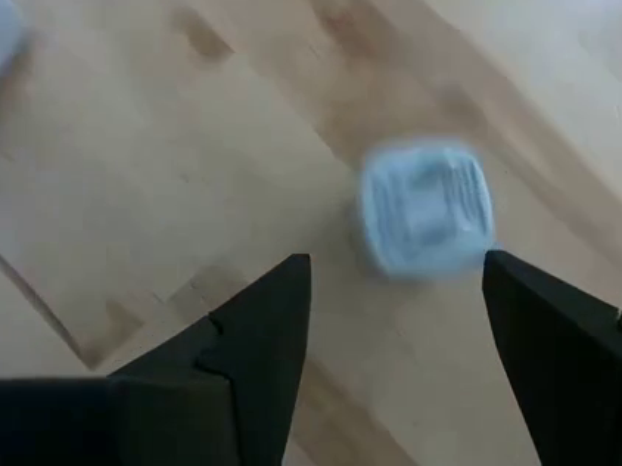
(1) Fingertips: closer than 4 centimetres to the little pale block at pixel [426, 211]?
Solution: Yes.
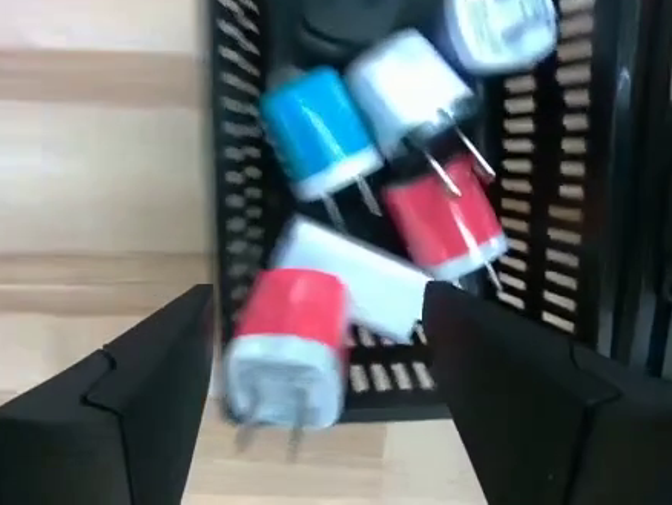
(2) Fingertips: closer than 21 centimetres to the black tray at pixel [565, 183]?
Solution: Yes.
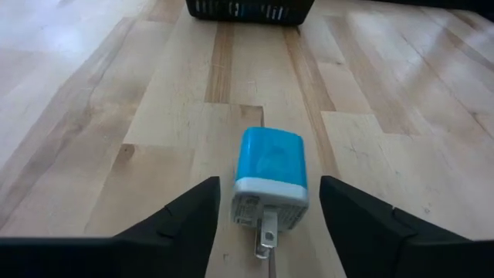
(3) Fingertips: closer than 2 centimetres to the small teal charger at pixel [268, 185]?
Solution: Yes.
